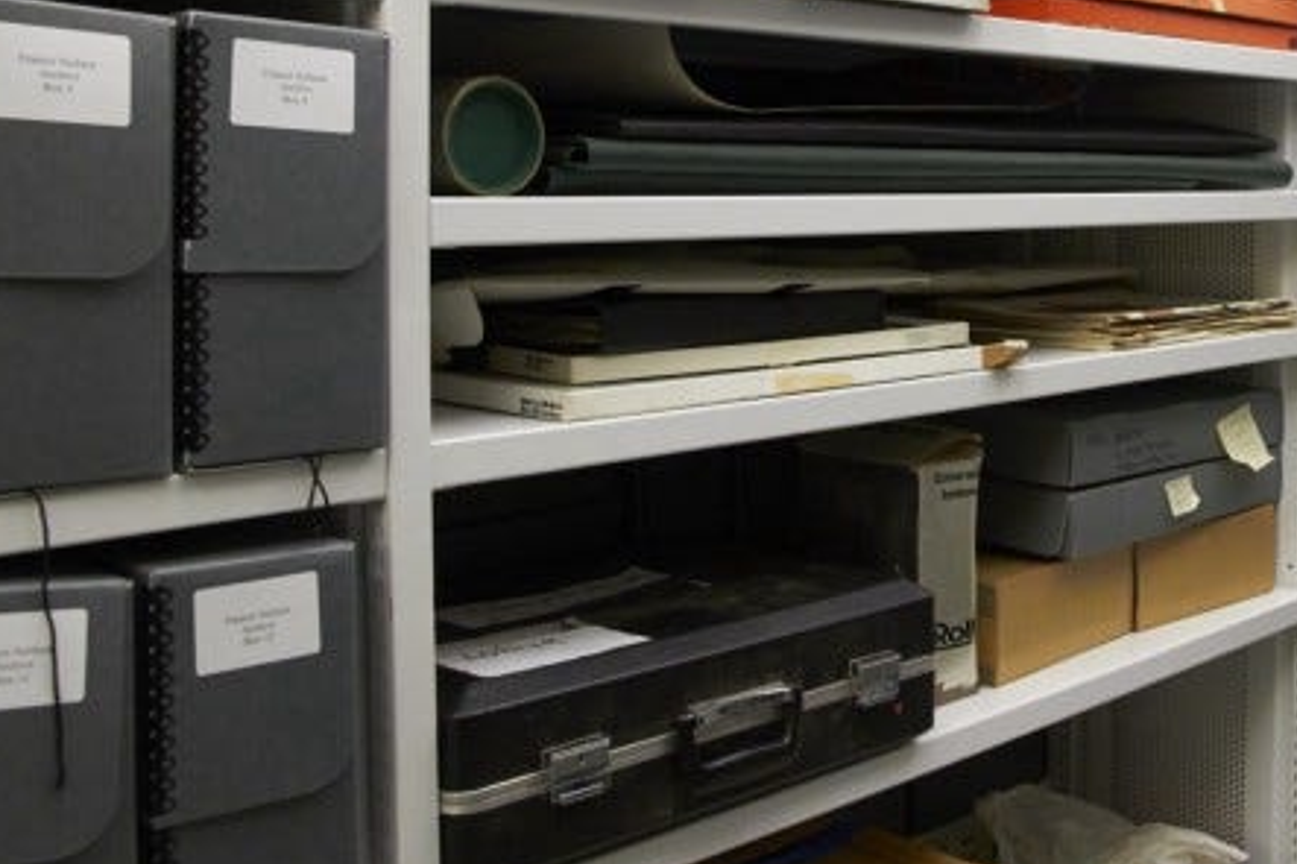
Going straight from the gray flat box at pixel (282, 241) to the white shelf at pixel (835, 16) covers 0.497 m.
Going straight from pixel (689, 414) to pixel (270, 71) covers 0.412 m.
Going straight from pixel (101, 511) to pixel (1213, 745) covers 1.339 m.
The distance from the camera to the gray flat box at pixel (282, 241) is 1.519 m.
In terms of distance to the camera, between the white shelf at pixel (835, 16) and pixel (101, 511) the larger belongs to the white shelf at pixel (835, 16).
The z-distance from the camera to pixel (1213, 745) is 2.522 m.
